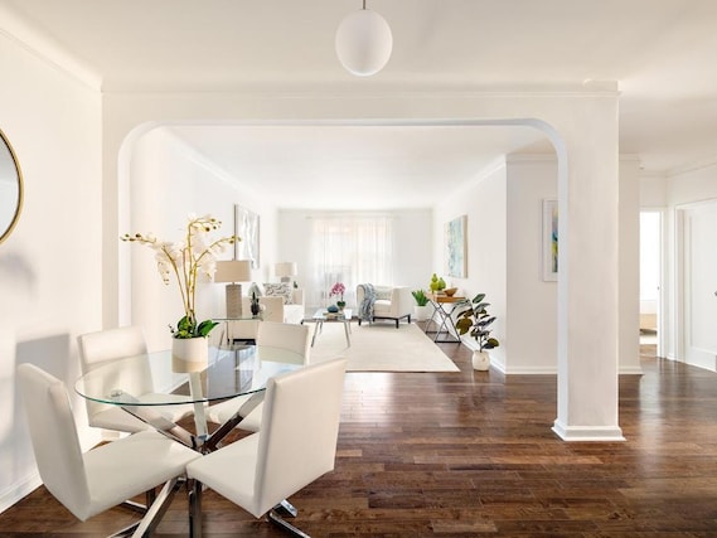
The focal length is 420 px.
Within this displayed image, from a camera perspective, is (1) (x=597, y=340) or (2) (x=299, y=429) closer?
(2) (x=299, y=429)

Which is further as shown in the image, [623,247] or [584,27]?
[623,247]

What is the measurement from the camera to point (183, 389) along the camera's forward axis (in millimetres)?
1942

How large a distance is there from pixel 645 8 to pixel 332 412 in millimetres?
2451

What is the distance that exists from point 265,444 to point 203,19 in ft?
6.82

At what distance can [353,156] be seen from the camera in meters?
4.86

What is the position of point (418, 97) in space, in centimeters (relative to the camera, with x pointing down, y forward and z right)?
(-120, 295, 43)

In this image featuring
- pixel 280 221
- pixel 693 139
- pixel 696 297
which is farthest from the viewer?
pixel 280 221

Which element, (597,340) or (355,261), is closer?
(597,340)

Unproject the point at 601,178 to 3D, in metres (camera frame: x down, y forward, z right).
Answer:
(-0.64, 2.96, 1.72)

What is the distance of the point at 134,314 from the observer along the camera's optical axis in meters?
3.44

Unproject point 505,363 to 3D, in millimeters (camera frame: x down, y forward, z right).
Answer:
(1087, 4810, 1696)

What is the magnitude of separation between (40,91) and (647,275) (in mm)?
9641

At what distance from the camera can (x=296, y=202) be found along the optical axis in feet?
27.7

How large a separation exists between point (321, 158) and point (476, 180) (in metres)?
2.39

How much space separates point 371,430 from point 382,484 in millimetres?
760

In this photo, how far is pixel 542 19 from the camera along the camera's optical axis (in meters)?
2.17

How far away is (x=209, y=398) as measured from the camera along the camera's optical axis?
176 cm

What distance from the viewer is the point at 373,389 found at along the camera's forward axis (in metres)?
4.14

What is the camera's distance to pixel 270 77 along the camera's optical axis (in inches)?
112

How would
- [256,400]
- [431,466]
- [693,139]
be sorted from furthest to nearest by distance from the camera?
[693,139], [431,466], [256,400]

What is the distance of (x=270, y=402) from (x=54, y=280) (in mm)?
1864

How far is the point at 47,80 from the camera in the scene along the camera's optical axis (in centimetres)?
246
